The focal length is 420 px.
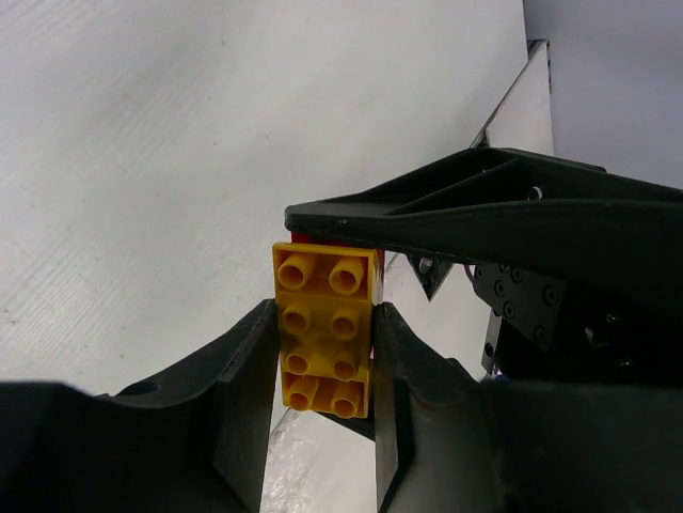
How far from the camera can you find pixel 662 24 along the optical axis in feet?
1.665

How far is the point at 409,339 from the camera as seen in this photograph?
10.5 cm

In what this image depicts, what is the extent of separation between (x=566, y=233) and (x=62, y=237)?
0.247 m

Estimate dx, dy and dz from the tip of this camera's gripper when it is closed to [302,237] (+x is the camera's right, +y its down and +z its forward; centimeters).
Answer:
(-0.6, -2.5, -1.0)

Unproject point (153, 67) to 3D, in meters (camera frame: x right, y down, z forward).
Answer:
(-0.106, -0.113, 0.239)

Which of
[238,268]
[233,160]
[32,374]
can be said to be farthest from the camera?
[238,268]

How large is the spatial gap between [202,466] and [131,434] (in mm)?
21

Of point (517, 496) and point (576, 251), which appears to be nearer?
point (517, 496)

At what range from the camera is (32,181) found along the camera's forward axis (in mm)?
213

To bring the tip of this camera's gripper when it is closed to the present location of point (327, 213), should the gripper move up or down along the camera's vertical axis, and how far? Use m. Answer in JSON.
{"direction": "up", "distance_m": 0.033}

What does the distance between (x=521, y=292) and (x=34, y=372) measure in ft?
0.873

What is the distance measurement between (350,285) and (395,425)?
0.190 ft

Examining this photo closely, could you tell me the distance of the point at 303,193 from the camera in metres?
0.354

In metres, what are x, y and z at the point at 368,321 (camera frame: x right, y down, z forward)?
(0.010, 0.018, 0.134)

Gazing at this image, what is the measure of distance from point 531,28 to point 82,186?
2.099 feet

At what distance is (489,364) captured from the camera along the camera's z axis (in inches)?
7.23

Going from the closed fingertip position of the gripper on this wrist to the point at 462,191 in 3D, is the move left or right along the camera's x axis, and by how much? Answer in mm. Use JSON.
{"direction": "right", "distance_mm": 48}

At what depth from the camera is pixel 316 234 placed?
13.4 centimetres

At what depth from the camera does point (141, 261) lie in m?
0.269

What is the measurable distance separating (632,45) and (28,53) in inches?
26.23

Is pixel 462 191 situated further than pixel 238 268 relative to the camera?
No

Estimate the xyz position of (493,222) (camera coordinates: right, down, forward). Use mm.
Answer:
(40, -10, 106)

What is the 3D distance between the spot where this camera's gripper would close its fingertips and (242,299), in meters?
0.204

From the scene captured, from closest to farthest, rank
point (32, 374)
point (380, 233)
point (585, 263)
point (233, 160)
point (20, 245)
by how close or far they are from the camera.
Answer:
point (585, 263) → point (380, 233) → point (20, 245) → point (32, 374) → point (233, 160)

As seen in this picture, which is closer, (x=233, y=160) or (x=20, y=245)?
(x=20, y=245)

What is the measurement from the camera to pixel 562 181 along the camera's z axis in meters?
0.129

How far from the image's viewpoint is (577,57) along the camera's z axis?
1.965ft
